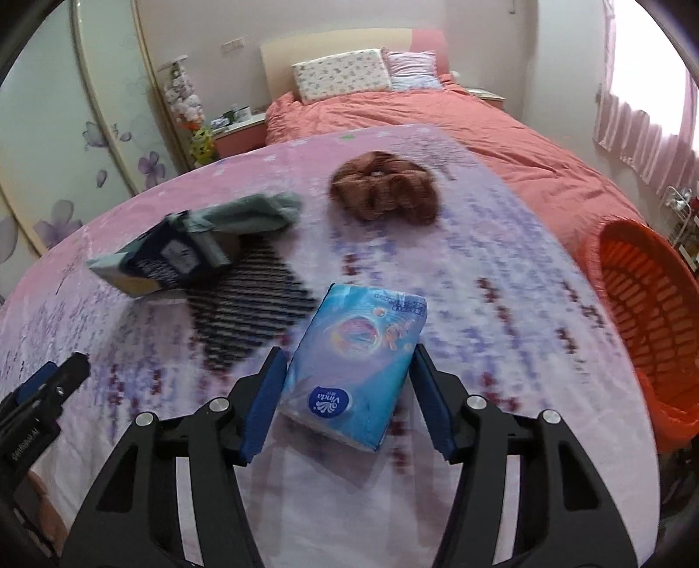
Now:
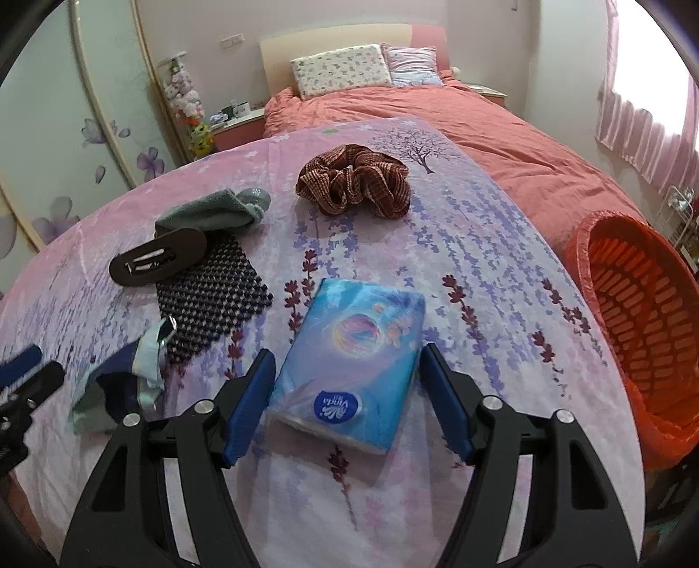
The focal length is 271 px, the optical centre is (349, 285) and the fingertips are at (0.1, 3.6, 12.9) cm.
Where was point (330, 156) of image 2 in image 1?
[360, 162]
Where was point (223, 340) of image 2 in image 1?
[267, 345]
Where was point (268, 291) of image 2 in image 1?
[310, 295]
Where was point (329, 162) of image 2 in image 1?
[362, 168]
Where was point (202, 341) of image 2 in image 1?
[244, 347]
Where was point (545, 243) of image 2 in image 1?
[561, 247]
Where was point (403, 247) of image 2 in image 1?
[440, 251]
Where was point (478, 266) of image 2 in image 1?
[507, 269]
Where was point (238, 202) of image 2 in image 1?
[272, 205]
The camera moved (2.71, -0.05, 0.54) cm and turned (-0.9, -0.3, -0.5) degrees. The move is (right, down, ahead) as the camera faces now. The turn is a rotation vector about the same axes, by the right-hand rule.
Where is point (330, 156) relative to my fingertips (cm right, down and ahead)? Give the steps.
Same point in image 1: (360, 162)
Lens distortion: too large to triangulate
Depth by eye ~ 20.7 cm
Right of the camera ~ -1.6 cm
Down from the camera ~ -10.8 cm
Offset = (right, down, depth) - fingertips = (-1.6, -10.8, 20.7) - (0.1, 3.6, 12.9) = (-1.7, -14.4, 7.8) cm
Is that point where the fingertips would close? no
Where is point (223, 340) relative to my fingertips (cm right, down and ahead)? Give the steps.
Same point in image 1: (267, 345)
Lens distortion: too large to triangulate
Depth by eye ~ 13.9 cm
Right of the camera ~ -7.1 cm
Down from the camera ~ 3.1 cm
Offset = (right, down, depth) - fingertips = (-7.1, 3.1, 13.9) - (0.1, 3.6, 12.9) = (-7.2, -0.5, 1.0) cm
Is that point where the fingertips would close? no
